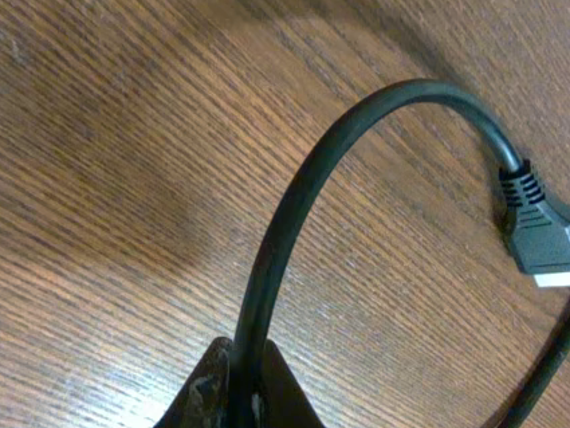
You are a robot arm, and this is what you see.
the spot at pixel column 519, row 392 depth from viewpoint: 18.6 centimetres
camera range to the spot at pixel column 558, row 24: 14.8 centimetres
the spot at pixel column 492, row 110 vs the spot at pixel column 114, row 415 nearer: the spot at pixel column 114, row 415
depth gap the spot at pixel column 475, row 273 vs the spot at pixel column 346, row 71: 4.1 centimetres
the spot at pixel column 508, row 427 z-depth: 18.6 centimetres
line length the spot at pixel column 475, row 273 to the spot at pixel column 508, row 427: 7.8 centimetres
